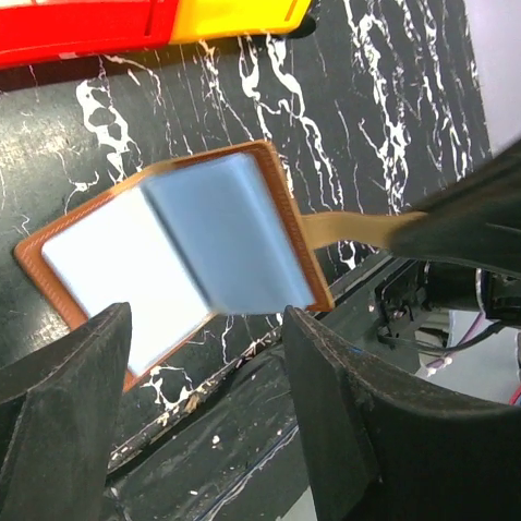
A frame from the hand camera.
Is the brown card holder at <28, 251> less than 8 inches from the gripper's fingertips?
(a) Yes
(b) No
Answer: (a)
